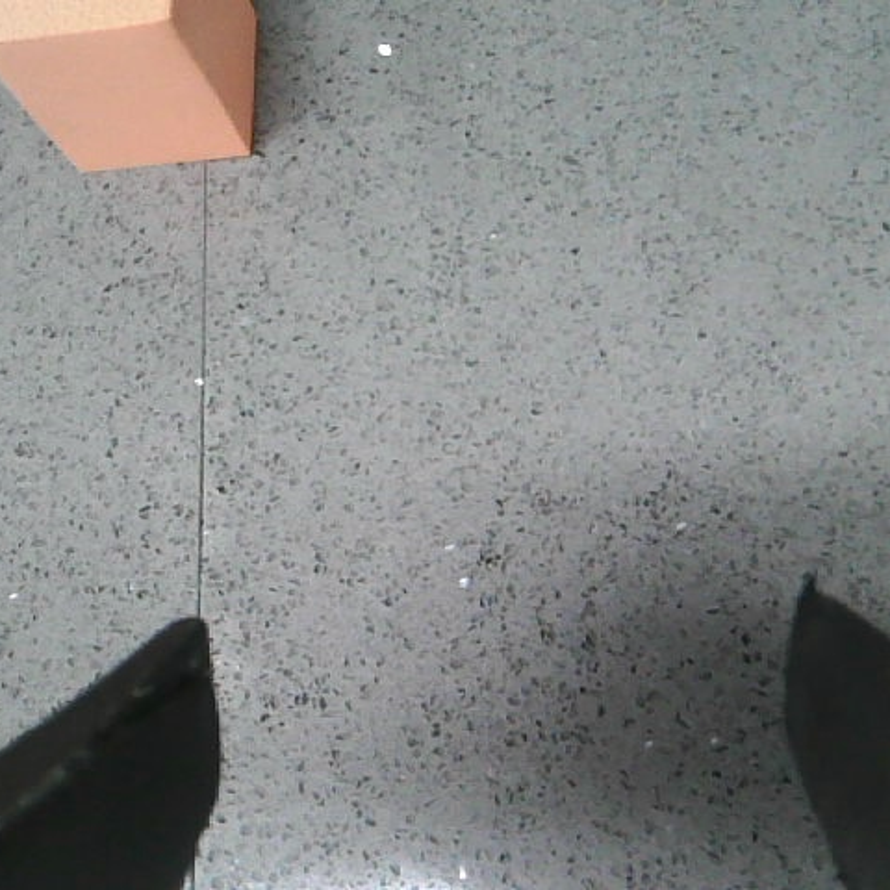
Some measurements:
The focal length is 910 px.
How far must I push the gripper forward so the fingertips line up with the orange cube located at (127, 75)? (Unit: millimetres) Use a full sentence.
Counting only the direction the gripper points, the orange cube located at (127, 75) is ahead of the jaw tips by 193 mm.

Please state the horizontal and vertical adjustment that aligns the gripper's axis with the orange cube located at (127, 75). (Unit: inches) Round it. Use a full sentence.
In the gripper frame, pointing the fingers straight at the orange cube located at (127, 75) calls for a shift of 4 in to the left and 3 in up.

